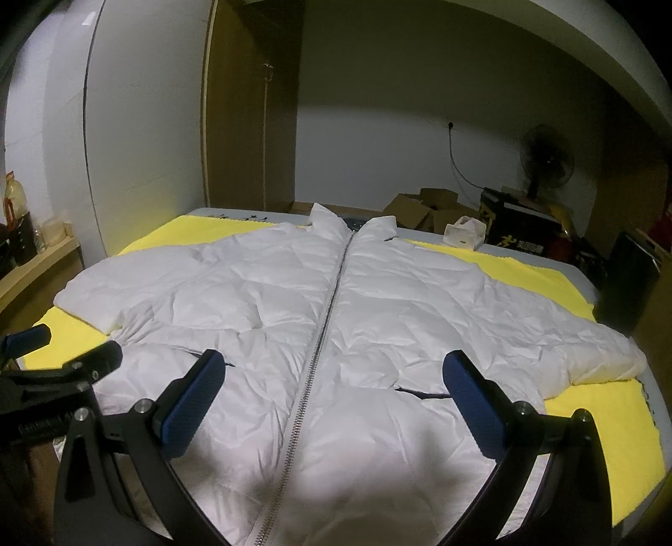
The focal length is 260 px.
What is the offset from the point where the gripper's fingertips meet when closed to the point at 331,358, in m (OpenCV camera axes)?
(-0.005, 0.060, 0.175)

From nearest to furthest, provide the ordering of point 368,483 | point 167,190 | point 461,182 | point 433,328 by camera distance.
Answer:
point 368,483 → point 433,328 → point 167,190 → point 461,182

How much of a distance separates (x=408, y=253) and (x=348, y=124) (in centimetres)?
143.3

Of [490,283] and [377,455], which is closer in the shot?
[377,455]

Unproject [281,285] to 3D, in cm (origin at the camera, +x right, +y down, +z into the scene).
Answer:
(-8.9, 1.2, 43.2)

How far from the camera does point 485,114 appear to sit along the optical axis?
50.52 inches

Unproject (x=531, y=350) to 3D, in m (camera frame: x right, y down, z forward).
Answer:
(0.281, 0.103, 0.282)

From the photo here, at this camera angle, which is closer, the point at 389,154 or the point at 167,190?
the point at 167,190

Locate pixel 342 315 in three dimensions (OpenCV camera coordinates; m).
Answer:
(0.012, 0.054, 0.375)

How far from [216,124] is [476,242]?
994 millimetres

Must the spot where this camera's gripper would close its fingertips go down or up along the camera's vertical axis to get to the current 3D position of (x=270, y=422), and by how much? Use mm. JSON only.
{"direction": "down", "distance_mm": 103}

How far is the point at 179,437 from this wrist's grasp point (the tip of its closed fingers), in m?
0.087

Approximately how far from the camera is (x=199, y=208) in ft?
2.828

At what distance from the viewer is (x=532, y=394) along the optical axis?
218mm

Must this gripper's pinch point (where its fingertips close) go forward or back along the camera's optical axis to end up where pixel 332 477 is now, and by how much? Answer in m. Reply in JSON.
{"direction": "forward", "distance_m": 0.048}

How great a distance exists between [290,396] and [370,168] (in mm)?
1707

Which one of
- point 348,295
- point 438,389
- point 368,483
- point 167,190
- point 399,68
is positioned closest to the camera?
point 368,483

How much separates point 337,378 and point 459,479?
17.6 cm

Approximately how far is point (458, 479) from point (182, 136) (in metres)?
1.026

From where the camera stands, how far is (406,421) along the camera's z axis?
8.62 inches

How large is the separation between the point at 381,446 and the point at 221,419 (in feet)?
0.524

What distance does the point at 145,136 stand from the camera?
0.503m

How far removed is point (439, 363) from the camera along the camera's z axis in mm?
287

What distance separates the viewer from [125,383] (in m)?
0.218

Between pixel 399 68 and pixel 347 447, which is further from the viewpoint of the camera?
pixel 399 68

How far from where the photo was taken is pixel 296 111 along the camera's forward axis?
1526 millimetres

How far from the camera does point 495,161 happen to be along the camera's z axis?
1441 millimetres
